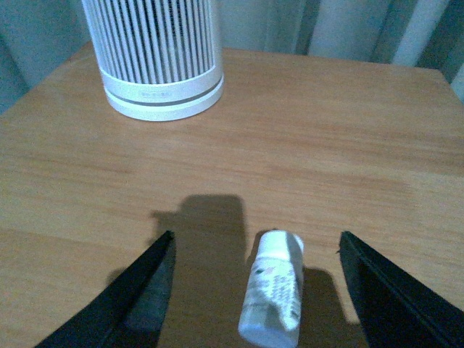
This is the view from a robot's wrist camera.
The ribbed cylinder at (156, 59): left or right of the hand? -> That's left.
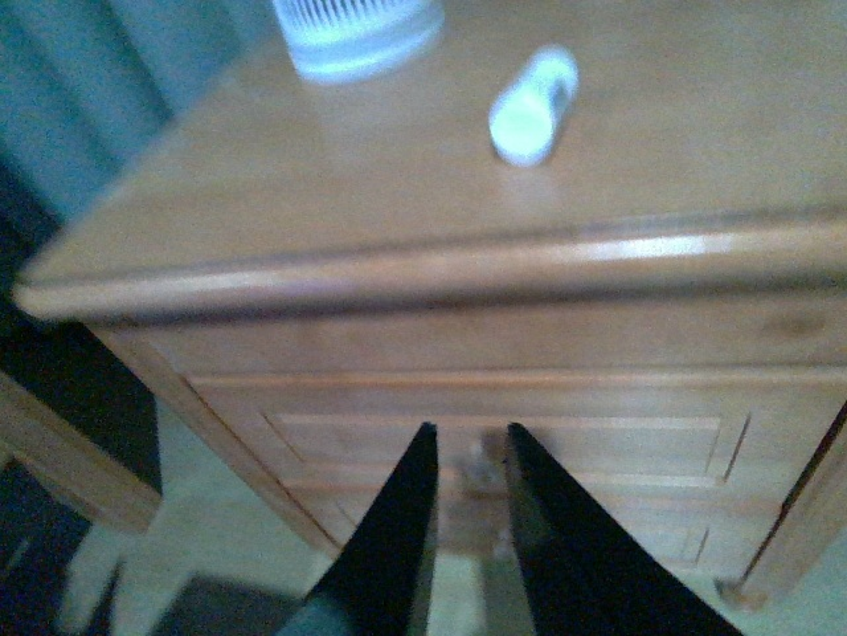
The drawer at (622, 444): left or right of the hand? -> That's right.
